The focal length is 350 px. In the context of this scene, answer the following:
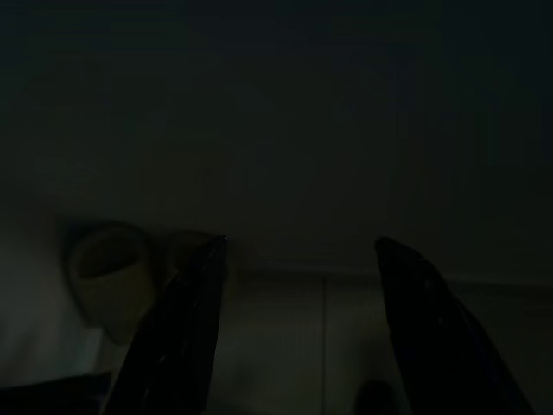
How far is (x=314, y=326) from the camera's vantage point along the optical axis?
2.148 feet
